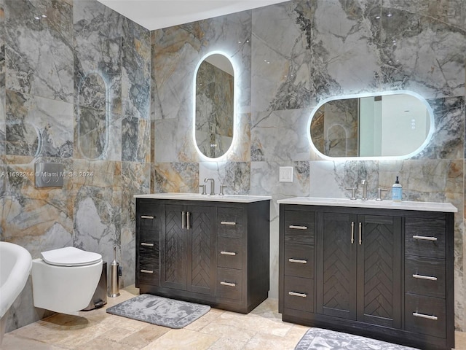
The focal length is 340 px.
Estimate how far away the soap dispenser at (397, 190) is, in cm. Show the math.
Edge pixels: (397, 176), (397, 201)
Real size ≈ 19.6 cm
Apparent size = 201 - 176 = 25 px
Distance = focal length · real size / apparent size = 340 · 19.6 / 25 = 266.6 cm
